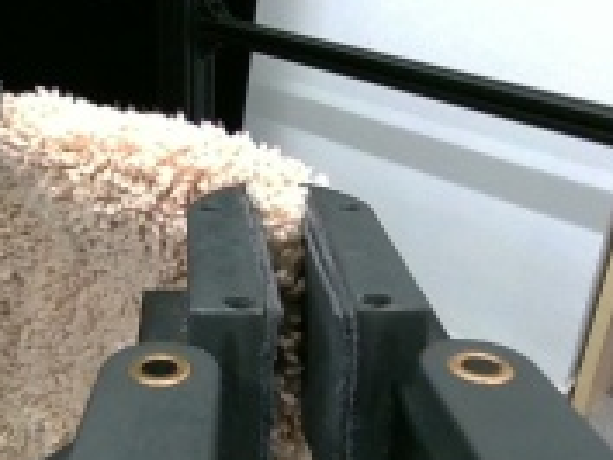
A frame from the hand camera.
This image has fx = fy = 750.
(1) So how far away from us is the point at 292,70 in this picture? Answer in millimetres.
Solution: 1627 mm.
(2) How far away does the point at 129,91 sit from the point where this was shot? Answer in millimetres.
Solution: 1531 mm.
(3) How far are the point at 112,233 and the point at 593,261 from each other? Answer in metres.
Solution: 1.324 m.
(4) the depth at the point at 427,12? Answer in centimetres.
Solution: 137.4 cm.
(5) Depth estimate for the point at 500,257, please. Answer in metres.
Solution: 1.468 m.
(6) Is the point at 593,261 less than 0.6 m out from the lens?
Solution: No.
